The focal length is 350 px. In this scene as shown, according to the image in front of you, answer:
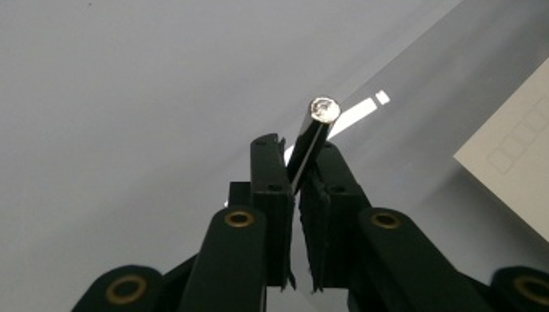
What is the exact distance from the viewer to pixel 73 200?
0.16m

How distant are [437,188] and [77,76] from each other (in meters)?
0.20

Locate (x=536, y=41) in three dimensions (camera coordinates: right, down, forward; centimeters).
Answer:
(17.2, -7.6, 23.6)

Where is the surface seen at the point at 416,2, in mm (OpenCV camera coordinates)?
(102, -110, 252)

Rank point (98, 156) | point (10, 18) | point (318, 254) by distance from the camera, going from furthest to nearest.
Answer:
point (10, 18)
point (98, 156)
point (318, 254)

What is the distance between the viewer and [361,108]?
0.643 feet

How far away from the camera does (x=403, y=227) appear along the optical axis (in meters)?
0.07

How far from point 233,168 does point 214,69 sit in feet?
0.22

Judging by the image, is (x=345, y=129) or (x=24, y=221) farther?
(x=345, y=129)

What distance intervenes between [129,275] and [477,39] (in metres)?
0.26

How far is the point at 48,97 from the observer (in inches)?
7.29

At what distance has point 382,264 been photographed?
0.06m

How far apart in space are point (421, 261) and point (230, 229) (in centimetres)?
3.5

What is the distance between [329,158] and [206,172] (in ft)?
0.28

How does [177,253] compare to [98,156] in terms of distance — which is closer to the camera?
[177,253]

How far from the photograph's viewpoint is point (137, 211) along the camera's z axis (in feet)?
0.51

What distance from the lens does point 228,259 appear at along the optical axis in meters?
0.06

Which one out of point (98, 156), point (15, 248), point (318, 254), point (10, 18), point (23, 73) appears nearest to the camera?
point (318, 254)

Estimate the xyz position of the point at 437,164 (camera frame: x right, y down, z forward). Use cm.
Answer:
(8.1, 0.4, 18.0)

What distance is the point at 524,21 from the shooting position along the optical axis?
0.810 ft

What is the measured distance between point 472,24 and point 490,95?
0.214ft

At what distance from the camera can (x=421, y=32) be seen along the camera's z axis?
0.770 feet

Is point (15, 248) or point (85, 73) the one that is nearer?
point (15, 248)
